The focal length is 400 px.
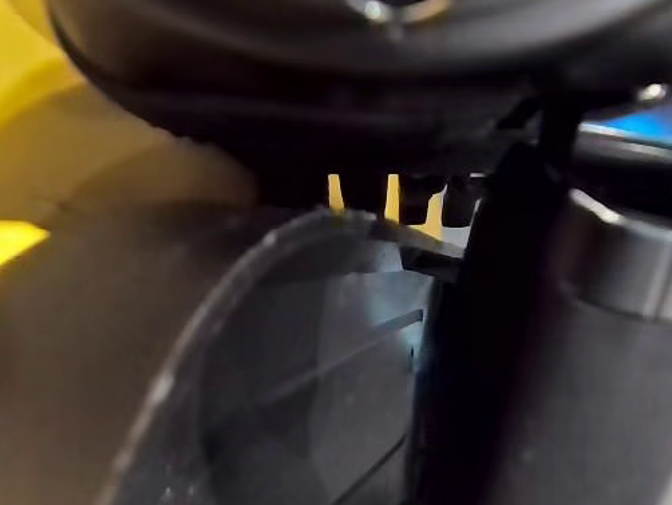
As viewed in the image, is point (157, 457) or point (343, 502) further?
point (343, 502)

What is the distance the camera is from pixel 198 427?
58 millimetres

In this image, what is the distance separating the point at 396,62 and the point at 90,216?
0.165 feet

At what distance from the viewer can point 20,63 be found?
6.9 cm

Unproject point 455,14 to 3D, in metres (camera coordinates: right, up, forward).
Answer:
(0.012, 0.023, 0.039)

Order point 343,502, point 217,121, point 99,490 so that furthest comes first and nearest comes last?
point 343,502, point 217,121, point 99,490

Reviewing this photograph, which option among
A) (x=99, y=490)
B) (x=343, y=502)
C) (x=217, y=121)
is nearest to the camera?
(x=99, y=490)

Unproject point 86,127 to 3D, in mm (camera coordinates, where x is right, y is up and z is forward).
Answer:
(-39, 19, 70)

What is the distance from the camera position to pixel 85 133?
69 mm

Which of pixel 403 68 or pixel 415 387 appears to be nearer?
pixel 403 68

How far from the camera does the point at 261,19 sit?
0.046m

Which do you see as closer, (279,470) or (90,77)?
(90,77)

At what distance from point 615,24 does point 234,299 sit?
0.051 meters

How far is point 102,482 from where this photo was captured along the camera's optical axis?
0.125 feet

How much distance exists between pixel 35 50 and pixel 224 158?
0.031 metres

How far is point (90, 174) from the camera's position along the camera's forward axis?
0.222ft

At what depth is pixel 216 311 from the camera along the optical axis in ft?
0.166

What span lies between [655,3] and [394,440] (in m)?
0.095

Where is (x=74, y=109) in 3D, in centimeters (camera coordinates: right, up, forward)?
(-4.1, 2.2, 7.1)

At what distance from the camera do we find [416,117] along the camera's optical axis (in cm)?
4.8

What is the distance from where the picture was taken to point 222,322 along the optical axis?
53 mm

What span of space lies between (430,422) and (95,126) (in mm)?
69
